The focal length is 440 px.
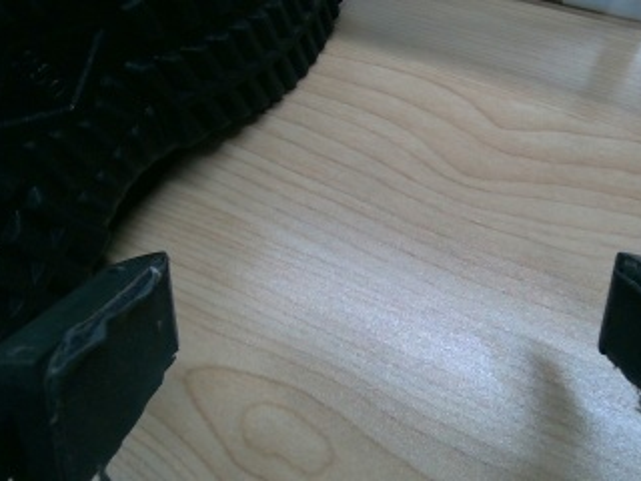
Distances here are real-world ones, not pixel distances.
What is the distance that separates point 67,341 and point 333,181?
10.1 centimetres

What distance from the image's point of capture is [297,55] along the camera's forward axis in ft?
0.542

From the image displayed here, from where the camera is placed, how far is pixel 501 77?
162mm

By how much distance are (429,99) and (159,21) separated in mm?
94

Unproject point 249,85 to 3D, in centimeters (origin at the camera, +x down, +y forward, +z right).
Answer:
(-5.4, 15.2, -2.4)

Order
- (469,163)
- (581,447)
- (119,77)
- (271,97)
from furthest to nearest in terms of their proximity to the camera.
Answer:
(271,97), (469,163), (119,77), (581,447)

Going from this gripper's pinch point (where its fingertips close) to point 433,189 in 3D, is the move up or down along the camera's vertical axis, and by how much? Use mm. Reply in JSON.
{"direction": "up", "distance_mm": 23}

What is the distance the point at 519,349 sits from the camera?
0.111 metres

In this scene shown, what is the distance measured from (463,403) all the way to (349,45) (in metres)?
0.147

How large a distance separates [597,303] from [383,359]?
0.061m

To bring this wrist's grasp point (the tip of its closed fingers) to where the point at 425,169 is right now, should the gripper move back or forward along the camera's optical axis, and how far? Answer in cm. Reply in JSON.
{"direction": "forward", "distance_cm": 3.3}

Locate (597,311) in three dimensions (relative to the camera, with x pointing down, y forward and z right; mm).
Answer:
(19, 113, 75)

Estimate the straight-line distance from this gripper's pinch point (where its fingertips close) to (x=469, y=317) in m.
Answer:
0.030

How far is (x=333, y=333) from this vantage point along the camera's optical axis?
0.121m

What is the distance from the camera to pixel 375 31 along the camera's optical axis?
7.29 inches

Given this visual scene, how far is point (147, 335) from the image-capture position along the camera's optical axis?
0.076 meters

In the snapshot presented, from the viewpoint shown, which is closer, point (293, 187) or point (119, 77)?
point (119, 77)

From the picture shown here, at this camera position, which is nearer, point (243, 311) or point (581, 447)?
point (581, 447)

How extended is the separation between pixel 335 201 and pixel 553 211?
0.224 feet

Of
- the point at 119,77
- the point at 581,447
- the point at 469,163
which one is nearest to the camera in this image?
the point at 581,447

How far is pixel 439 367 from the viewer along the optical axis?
112mm

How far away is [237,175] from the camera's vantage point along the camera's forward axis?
0.154 m

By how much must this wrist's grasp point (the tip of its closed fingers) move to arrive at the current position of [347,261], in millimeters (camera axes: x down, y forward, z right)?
(0, 20, -8)

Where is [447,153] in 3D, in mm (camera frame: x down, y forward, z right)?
(-30, 147, 44)

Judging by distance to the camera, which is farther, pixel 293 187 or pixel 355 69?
pixel 355 69

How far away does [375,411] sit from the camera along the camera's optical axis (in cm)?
10.9

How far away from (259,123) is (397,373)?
104 mm
